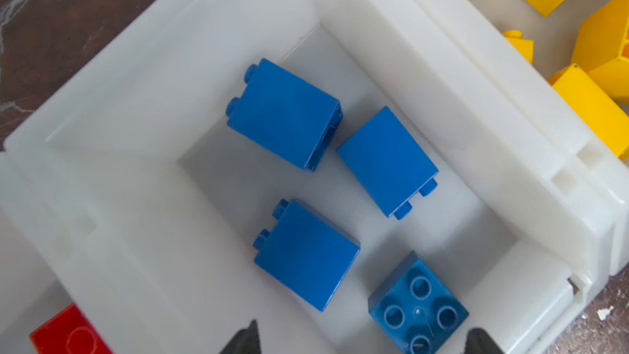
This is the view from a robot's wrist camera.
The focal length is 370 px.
I need the blue lego near (x=282, y=113) lined up with the gripper without moving the gripper. Should I move it left or right, as it appears in the image?
=> right
To end up at the blue lego near (x=282, y=113), should the blue brick near (x=419, y=313) be nudged left or right?
=> left
On the screen, to get to the blue brick near (x=419, y=313), which vertical direction does the blue lego near (x=282, y=113) need to take?
=> down
